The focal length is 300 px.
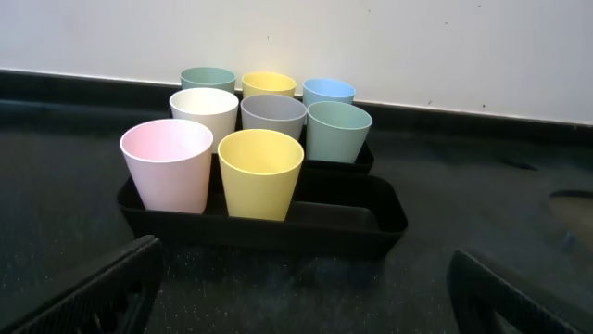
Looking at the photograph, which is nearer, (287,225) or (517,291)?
(517,291)

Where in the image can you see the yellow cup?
[261, 172]

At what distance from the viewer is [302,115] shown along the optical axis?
33.3 cm

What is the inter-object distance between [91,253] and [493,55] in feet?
1.975

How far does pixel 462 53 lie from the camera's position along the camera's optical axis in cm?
47.4

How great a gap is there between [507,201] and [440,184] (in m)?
0.087

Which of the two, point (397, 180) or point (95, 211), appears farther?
point (397, 180)

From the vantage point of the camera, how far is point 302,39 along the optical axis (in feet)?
1.447

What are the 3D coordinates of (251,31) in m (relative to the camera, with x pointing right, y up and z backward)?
(-0.055, 0.196, -0.430)

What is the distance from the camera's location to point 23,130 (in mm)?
399

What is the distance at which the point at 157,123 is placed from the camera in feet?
0.900

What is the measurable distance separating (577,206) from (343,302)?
0.394 m

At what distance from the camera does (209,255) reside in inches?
10.48

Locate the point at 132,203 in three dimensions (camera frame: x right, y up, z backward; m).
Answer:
(-0.143, -0.033, -0.271)

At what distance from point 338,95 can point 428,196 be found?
0.191 meters

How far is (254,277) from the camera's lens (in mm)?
252

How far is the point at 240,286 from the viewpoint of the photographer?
0.244 meters

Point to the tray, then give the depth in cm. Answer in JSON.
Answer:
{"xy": [372, 218], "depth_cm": 32.9}

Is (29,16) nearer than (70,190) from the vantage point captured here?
No
